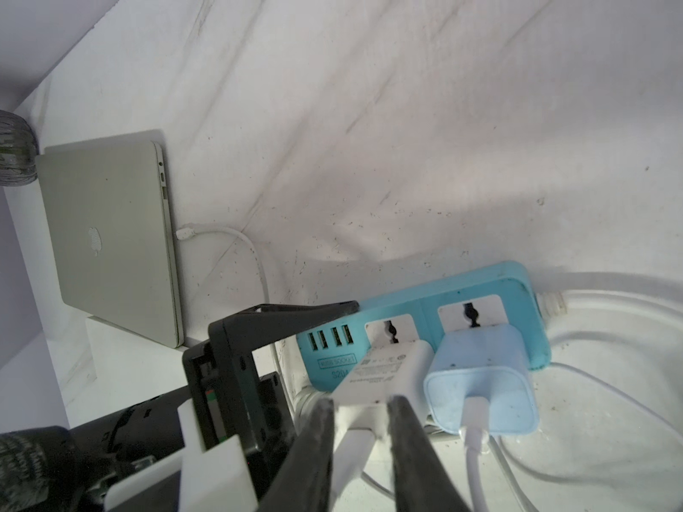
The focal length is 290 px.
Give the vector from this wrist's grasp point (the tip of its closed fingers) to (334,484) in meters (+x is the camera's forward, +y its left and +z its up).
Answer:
(0.017, 0.009, -0.033)

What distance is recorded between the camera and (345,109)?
0.201m

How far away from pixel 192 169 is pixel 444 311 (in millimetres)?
267

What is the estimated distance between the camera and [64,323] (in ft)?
1.762

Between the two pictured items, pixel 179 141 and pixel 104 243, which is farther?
pixel 104 243

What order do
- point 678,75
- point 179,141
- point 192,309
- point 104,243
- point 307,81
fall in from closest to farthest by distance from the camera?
1. point 678,75
2. point 307,81
3. point 179,141
4. point 192,309
5. point 104,243

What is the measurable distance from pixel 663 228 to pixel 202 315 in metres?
0.371

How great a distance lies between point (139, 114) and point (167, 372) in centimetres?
27.5

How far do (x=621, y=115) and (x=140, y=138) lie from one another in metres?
0.412

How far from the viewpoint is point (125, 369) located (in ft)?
1.373

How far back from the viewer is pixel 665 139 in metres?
0.123

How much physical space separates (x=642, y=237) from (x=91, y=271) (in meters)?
0.568

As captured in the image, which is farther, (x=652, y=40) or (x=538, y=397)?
(x=538, y=397)

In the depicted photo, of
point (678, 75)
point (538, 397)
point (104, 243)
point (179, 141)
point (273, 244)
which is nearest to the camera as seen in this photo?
point (678, 75)

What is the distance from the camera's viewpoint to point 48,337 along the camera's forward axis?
597 millimetres

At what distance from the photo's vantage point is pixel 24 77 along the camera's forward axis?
0.452 metres

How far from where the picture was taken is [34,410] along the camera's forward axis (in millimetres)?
617

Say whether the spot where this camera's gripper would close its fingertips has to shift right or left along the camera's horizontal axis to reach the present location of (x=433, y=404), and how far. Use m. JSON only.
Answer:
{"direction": "right", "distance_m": 0.037}

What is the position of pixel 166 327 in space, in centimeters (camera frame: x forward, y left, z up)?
(34.4, 19.9, -7.6)

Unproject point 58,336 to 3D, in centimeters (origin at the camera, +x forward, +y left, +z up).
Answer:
(56.7, 52.1, -13.9)

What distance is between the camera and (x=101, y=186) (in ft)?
1.193

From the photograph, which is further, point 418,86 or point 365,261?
point 365,261

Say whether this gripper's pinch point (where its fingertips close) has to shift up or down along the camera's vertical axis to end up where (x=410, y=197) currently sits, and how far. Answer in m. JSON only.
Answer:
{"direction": "up", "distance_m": 0.086}

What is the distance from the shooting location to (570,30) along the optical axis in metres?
0.133

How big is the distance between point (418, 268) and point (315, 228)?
0.086 metres

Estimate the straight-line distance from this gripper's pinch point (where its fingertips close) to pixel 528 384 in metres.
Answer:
0.072

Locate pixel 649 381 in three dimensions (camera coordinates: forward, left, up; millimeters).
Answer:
(141, -161, -61)
